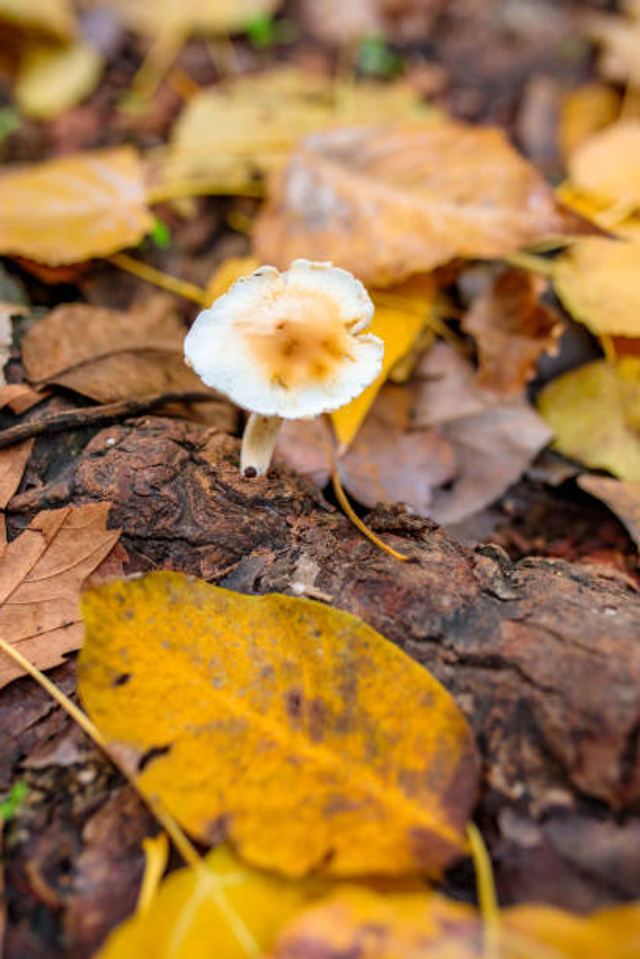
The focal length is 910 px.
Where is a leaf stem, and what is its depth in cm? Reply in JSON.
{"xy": [358, 519], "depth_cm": 16.9}
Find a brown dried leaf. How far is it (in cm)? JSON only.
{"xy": [408, 201], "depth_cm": 22.5}
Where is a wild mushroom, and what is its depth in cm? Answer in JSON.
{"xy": [286, 348], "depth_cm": 16.0}
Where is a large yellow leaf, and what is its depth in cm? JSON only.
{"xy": [280, 727], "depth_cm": 14.0}
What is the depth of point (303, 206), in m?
0.232
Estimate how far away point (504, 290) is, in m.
0.226
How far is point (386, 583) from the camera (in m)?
0.156
